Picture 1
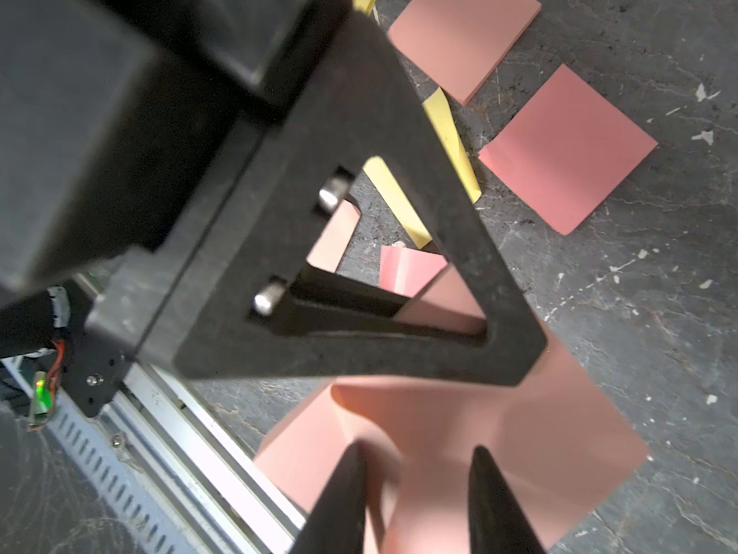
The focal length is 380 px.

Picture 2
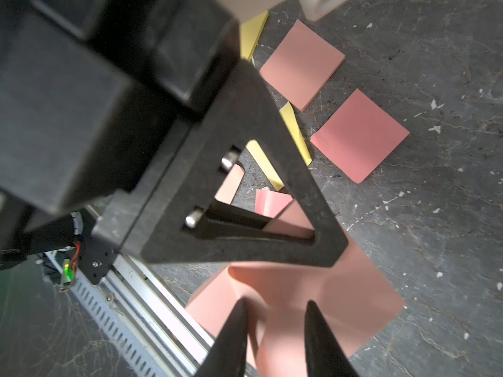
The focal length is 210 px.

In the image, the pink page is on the right.
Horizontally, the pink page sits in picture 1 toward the right.
